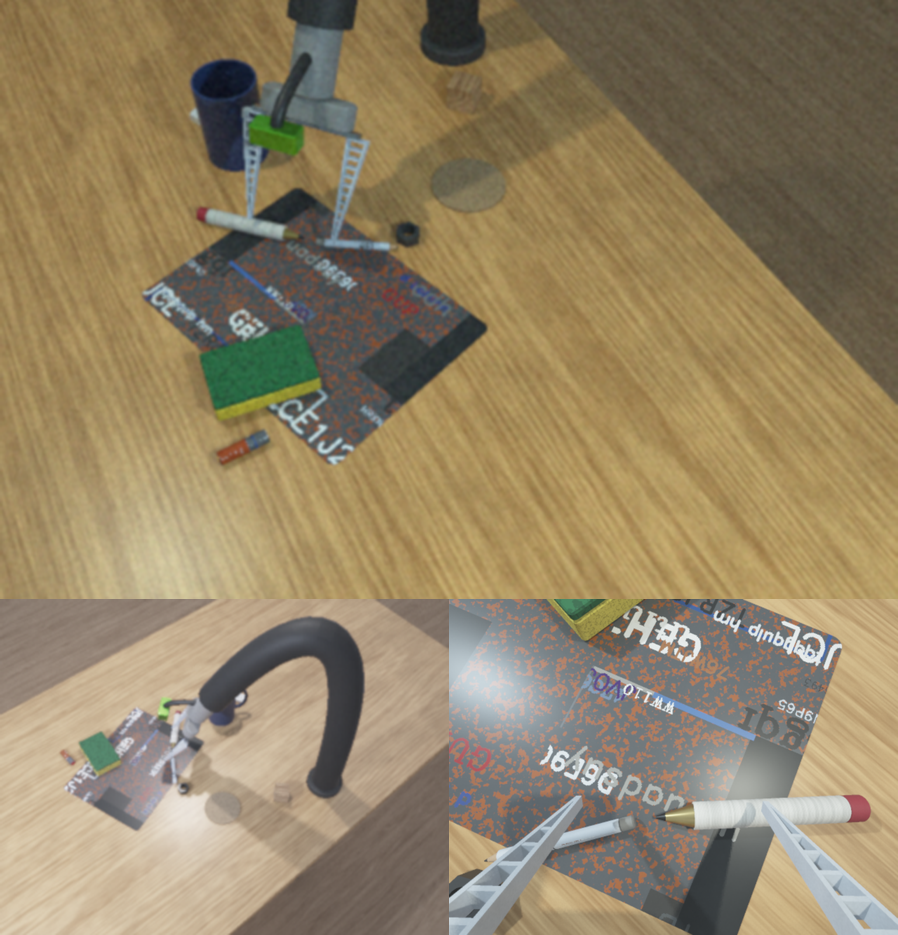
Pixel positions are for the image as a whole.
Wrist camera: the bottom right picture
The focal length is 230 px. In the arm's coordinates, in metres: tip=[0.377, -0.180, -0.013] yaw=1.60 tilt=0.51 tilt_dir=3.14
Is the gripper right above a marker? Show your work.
Marker: at (755, 818)
Spot straight below the gripper: (671, 803)
Error right in the image ~ 0.050 m
Error up in the image ~ -0.007 m
Image right, in the arm's axes = (cos(yaw), sin(yaw)) = (cos(1.60), sin(1.60)) = (-0.029, 1.000)
Image up, in the arm's axes = (-sin(yaw), cos(yaw)) = (-1.000, -0.029)
Move = error right * image right + error up * image up = 0.050 * (-0.029, 1.000) + (-0.007) * (-1.000, -0.029) = (0.006, 0.050) m
Target = tip + move = (0.377, -0.180) + (0.006, 0.050) = (0.383, -0.130) m
Length of the move = sqrt(0.006**2 + 0.050**2) = 0.050 m
Lined up (within 0.02 m)? 0.050 >= 0.02, so no
